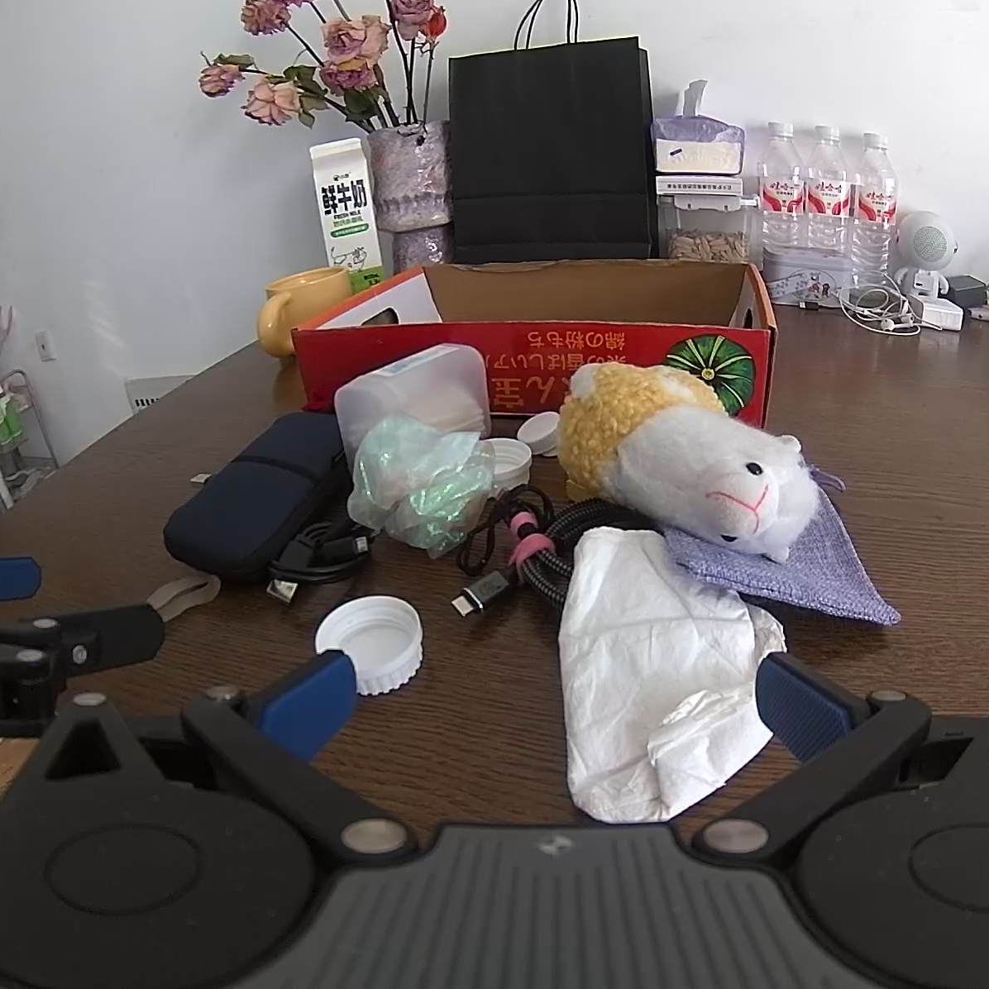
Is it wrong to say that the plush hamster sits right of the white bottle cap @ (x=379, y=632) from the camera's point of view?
no

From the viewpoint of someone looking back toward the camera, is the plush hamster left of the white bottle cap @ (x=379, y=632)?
yes

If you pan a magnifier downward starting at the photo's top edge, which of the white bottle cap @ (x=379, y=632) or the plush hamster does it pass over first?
the plush hamster

